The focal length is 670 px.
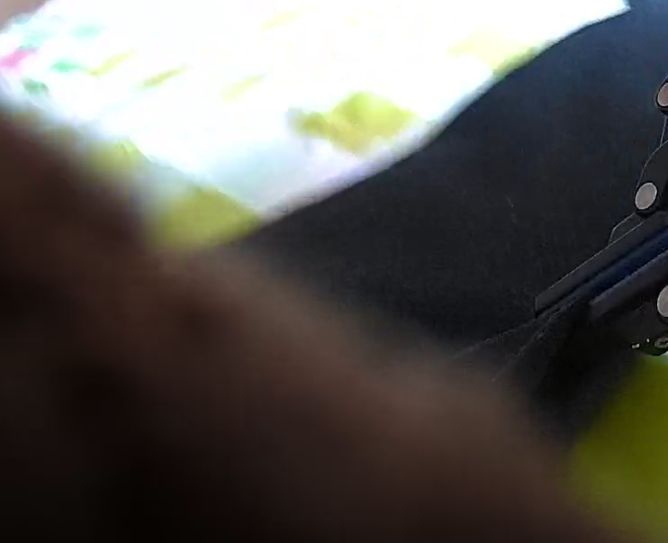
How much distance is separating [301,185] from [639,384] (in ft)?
0.596

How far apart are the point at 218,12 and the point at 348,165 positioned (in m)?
0.367

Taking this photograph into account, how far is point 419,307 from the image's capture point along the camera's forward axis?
20.6cm

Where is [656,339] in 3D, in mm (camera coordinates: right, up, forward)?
(74, -14, 141)

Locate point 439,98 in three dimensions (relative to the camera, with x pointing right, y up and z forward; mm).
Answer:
(54, 93, 348)

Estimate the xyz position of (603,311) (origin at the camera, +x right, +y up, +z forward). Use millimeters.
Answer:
(65, -9, 155)

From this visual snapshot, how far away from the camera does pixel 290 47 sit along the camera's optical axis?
46.1 centimetres

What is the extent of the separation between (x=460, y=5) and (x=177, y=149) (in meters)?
0.223

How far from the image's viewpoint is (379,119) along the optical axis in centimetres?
34.0

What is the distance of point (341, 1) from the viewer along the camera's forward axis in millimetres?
516

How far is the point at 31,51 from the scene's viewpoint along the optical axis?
29.37 inches

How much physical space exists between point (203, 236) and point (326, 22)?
26.0 centimetres

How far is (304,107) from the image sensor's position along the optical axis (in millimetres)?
362

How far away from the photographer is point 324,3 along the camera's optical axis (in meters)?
0.524

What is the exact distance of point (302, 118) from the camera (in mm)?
353

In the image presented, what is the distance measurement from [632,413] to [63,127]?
441 millimetres

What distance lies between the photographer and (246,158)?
33.6cm
